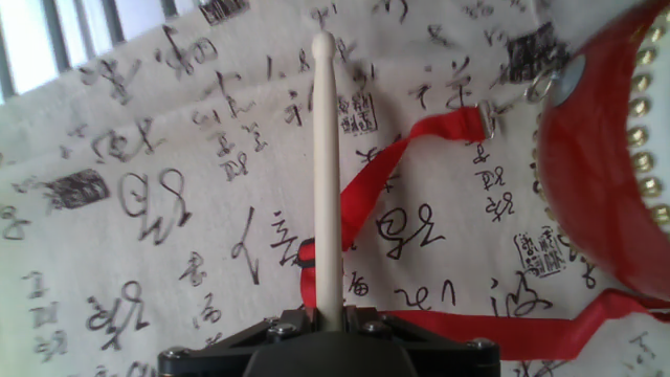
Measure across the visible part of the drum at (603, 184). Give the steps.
Physical size ≈ 13.4 cm
Edge pixels: (603, 29), (603, 268)
Size in pixels = 268 - 29 = 239 px
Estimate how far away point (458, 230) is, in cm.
31.8
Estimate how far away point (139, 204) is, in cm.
31.4
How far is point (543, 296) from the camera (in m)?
0.31
